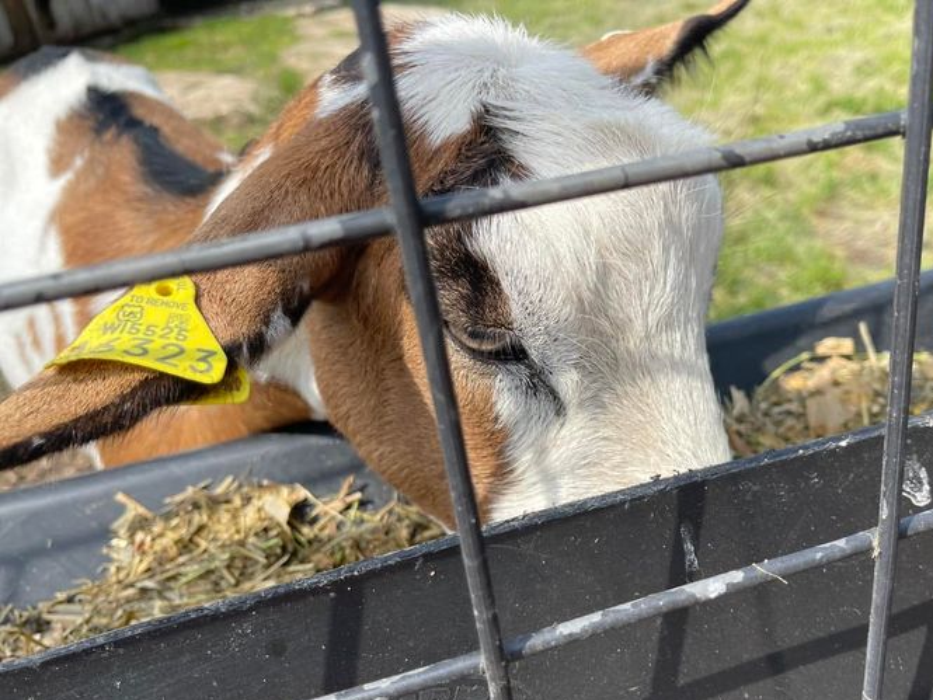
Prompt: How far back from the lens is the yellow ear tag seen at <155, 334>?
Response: Roughly 459 mm from the viewpoint.

